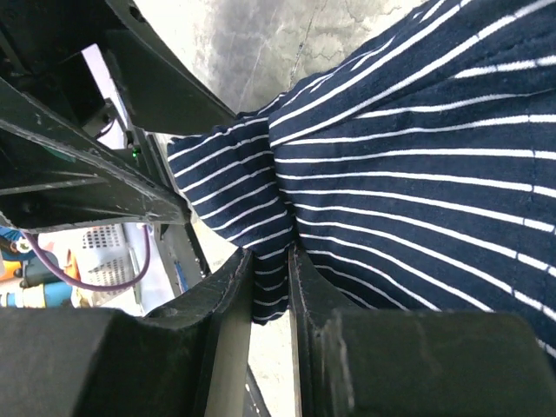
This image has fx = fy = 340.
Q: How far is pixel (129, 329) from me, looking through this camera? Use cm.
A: It's 4.0 centimeters away.
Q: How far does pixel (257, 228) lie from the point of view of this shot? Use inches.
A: It's about 5.1 inches away.
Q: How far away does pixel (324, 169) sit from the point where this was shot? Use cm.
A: 11.2 centimeters or so.
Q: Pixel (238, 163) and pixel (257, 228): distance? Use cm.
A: Looks like 2.5 centimeters.
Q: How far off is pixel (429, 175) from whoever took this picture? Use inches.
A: Looks like 3.5 inches.
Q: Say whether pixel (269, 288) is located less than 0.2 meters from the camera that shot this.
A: Yes
